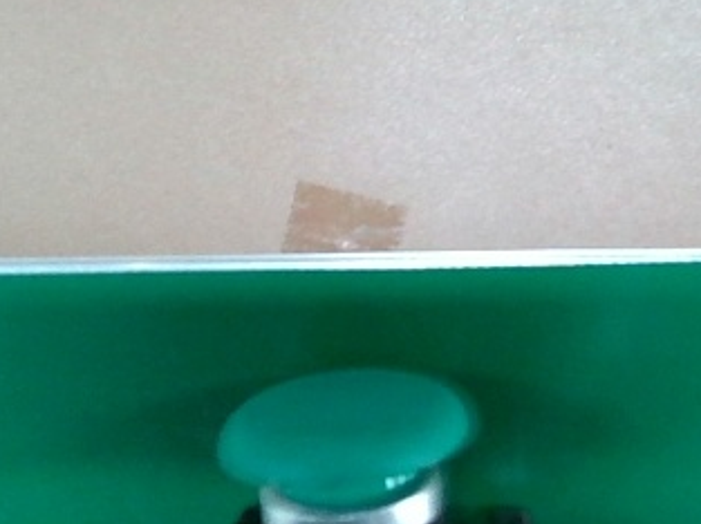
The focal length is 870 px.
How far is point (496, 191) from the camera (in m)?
0.222
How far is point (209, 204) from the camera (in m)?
0.225
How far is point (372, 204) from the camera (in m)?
0.223
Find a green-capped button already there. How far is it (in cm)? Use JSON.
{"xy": [343, 440], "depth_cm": 13.4}
